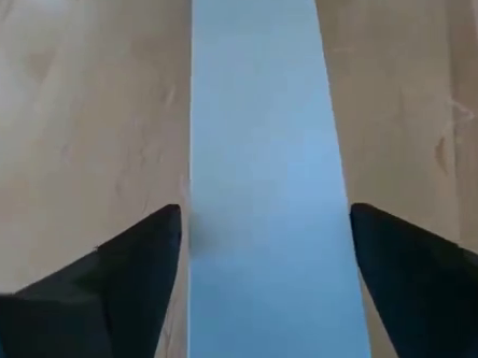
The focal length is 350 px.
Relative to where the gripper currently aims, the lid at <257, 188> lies 0 cm left and 1 cm up.
